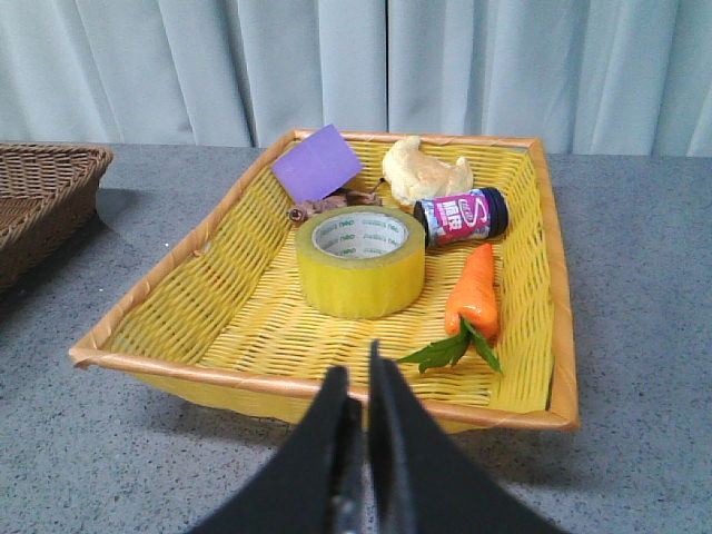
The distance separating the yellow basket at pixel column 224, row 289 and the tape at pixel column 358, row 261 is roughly 12.0cm.
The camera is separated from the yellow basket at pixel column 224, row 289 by 46.2cm.
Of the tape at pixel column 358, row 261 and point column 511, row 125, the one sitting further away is point column 511, row 125.
